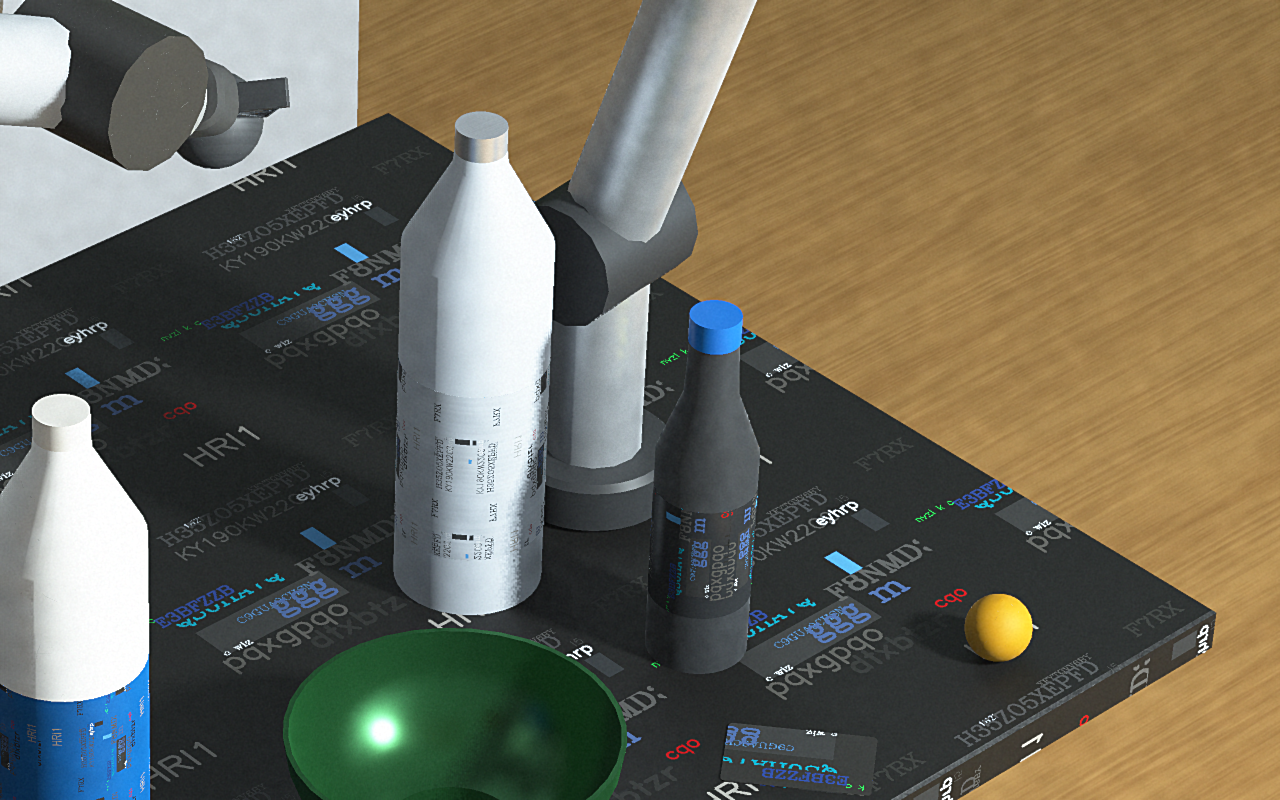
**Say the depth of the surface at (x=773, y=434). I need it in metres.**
From the lens, the surface at (x=773, y=434) is about 3.36 metres away.

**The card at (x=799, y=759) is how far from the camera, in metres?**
The camera's distance to the card at (x=799, y=759) comes out to 3.09 metres.

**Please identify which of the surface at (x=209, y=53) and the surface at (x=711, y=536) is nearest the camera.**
Between the surface at (x=209, y=53) and the surface at (x=711, y=536), the lens is nearest to the surface at (x=711, y=536).

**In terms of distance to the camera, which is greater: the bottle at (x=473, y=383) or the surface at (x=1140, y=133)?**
Comparing the surface at (x=1140, y=133) and the bottle at (x=473, y=383), the more distant object is the surface at (x=1140, y=133).

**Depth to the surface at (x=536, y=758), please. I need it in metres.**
Looking through the camera, the surface at (x=536, y=758) is about 3.05 metres away.

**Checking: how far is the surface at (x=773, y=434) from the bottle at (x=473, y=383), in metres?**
Straight-line distance, the surface at (x=773, y=434) to the bottle at (x=473, y=383): 0.32 metres.

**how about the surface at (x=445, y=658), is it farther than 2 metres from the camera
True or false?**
true

